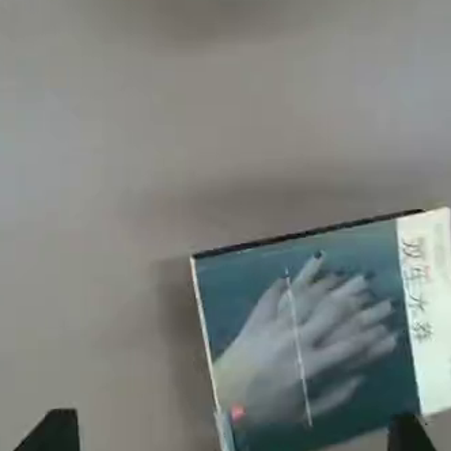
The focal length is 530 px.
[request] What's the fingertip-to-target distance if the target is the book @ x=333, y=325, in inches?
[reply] Roughly 9.8 inches
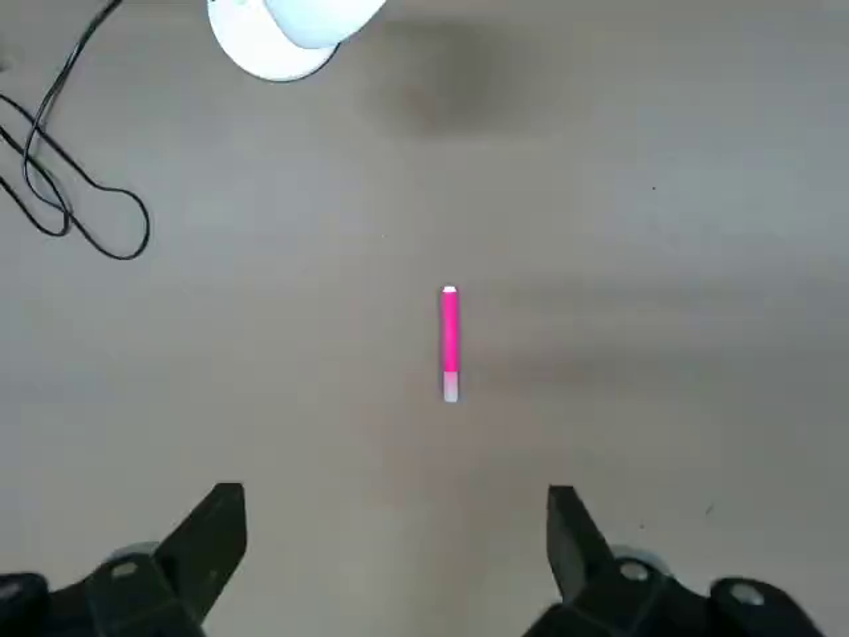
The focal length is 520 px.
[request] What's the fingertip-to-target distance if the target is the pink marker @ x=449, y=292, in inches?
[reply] Roughly 17.0 inches
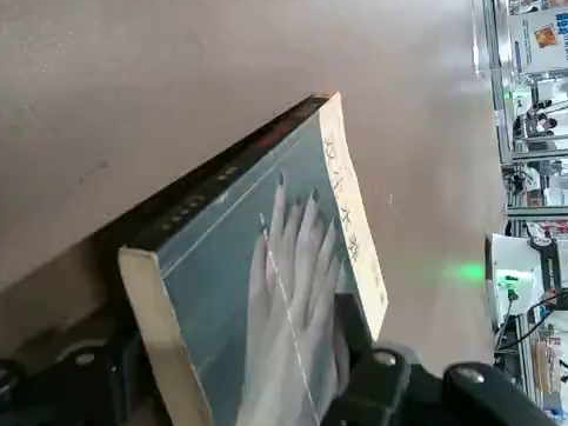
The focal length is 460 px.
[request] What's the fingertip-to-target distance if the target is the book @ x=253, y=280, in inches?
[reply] Roughly 0.6 inches
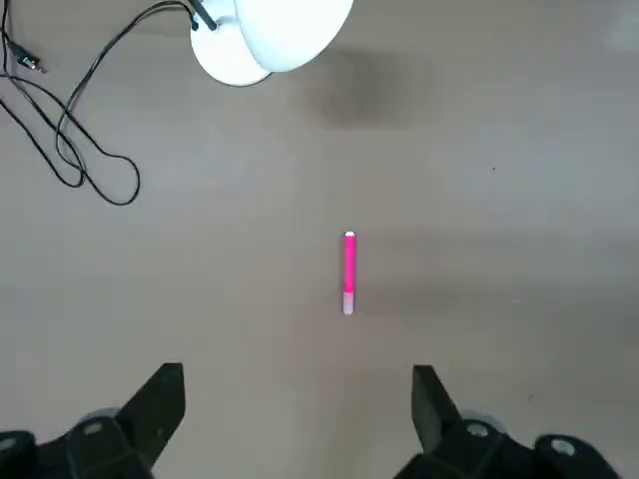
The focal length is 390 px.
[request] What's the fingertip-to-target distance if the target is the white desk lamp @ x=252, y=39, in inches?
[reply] Roughly 11.6 inches
